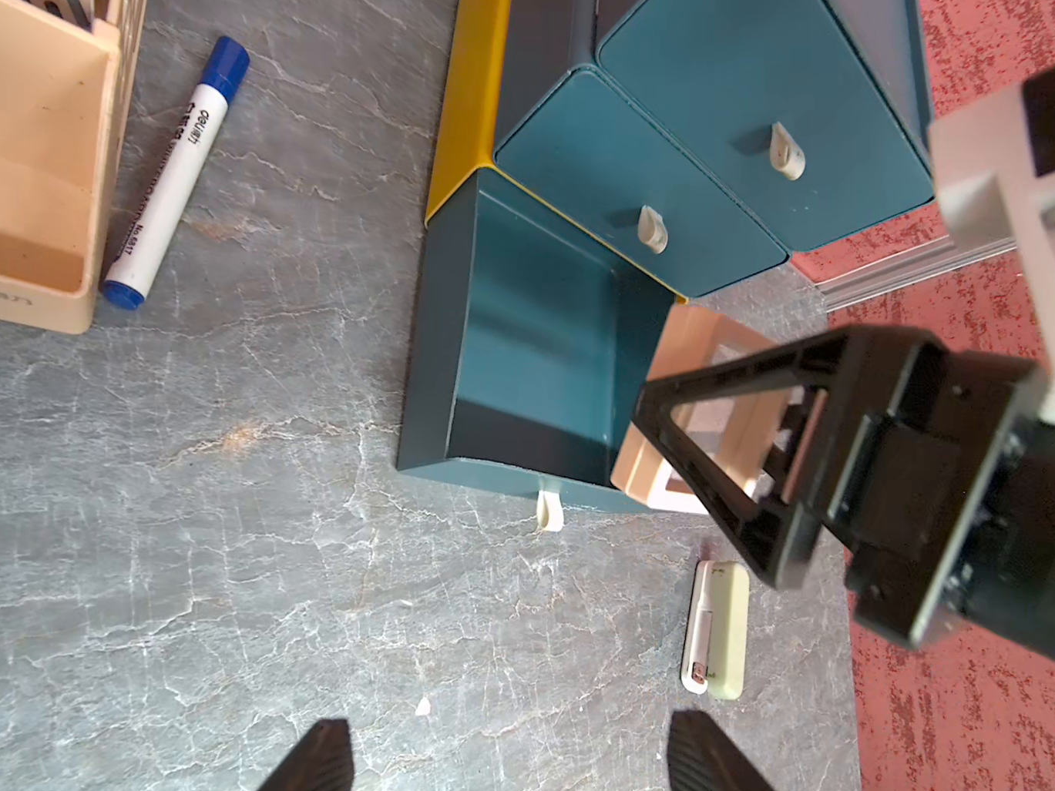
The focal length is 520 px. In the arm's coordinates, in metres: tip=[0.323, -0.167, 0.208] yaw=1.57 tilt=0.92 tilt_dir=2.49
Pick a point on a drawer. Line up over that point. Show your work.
Drawer: at (591, 155)
Where the gripper would land: (251, 633)
Gap right in the image ≈ 0.116 m
Gap up in the image ≈ 0.227 m
Image right, in the arm's axes = (cos(yaw), sin(yaw)) = (cos(1.57), sin(1.57)) = (0.001, 1.000)
Image up, in the arm's axes = (-sin(yaw), cos(yaw)) = (-1.000, 0.001)
Move = gap right × image right + gap up × image up = 0.116 × (0.001, 1.000) + 0.227 × (-1.000, 0.001) = (-0.227, 0.116) m
New position = tip + move = (0.323, -0.167) + (-0.227, 0.116) = (0.096, -0.051) m
Length of the move = √((-0.227)² + 0.116²) = 0.255 m
Lined up before the move (within 0.02 m)? 0.255 ≥ 0.02, so no
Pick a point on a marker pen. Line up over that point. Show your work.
Marker pen: at (134, 270)
Where the gripper would land: (251, 633)
Gap right in the image ≈ -0.065 m
Gap up in the image ≈ 0.148 m
Image right, in the arm's axes = (cos(yaw), sin(yaw)) = (cos(1.57), sin(1.57)) = (0.001, 1.000)
Image up, in the arm's axes = (-sin(yaw), cos(yaw)) = (-1.000, 0.001)
Move = gap right × image right + gap up × image up = -0.065 × (0.001, 1.000) + 0.148 × (-1.000, 0.001) = (-0.148, -0.065) m
New position = tip + move = (0.323, -0.167) + (-0.148, -0.065) = (0.175, -0.232) m
Length of the move = √((-0.148)² + (-0.065)²) = 0.162 m
Lined up before the move (within 0.02 m)? 0.162 ≥ 0.02, so no
